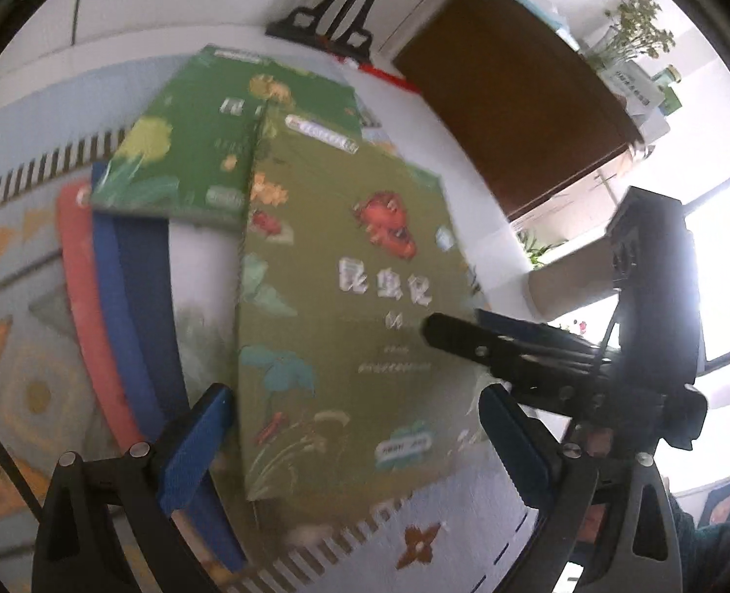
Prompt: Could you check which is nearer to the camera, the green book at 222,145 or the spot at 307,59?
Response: green book at 222,145

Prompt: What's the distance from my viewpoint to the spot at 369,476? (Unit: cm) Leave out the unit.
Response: 12.5

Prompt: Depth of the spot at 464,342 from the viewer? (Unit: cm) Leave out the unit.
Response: 14.5

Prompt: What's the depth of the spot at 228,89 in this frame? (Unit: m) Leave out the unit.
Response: 0.164

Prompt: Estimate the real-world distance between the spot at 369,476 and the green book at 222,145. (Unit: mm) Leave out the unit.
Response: 192

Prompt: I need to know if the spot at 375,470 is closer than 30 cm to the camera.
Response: Yes

